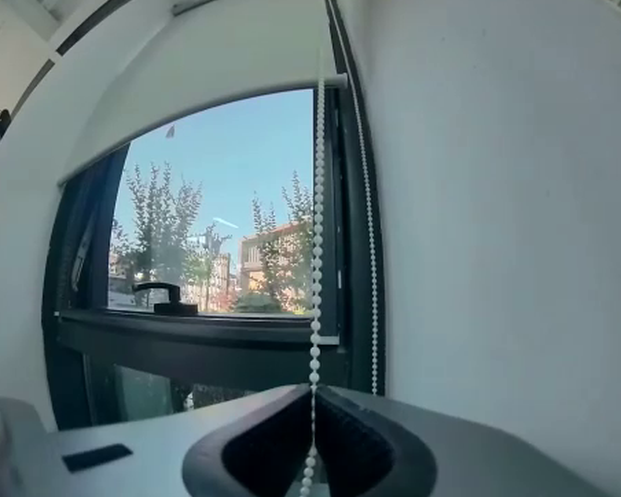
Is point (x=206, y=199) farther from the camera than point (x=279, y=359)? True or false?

True.

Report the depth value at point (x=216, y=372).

25.1 cm.

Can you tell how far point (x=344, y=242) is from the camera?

27.7 cm.

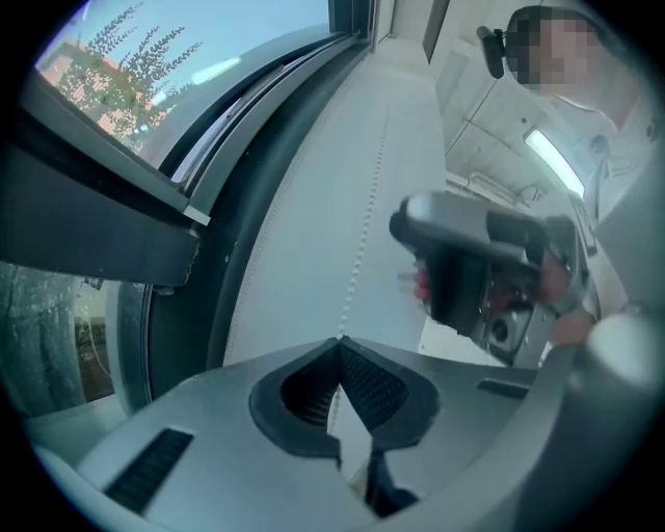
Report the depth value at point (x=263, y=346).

17.0 cm.

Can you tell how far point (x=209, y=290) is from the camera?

14.6 cm.

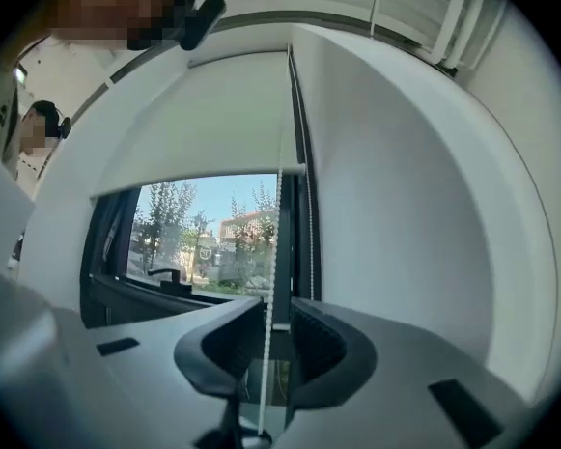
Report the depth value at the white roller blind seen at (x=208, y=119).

35.7 cm.

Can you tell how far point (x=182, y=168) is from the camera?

29.6 cm.

